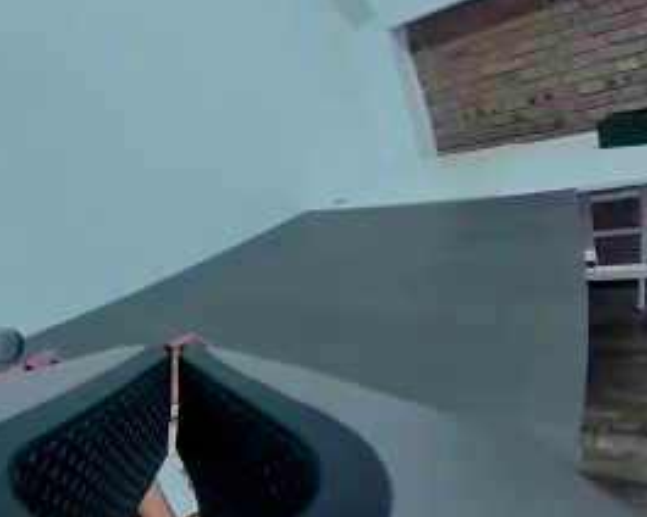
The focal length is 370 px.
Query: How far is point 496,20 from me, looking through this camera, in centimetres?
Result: Point 496,20 sits about 144.4 centimetres away.
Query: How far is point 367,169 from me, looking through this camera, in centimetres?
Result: Point 367,169 sits about 159.3 centimetres away.
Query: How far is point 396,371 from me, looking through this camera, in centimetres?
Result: Point 396,371 sits about 40.9 centimetres away.
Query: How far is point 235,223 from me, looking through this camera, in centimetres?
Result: Point 235,223 sits about 100.7 centimetres away.
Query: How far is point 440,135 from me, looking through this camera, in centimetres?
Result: Point 440,135 sits about 178.9 centimetres away.
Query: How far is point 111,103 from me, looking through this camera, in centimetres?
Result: Point 111,103 sits about 67.8 centimetres away.
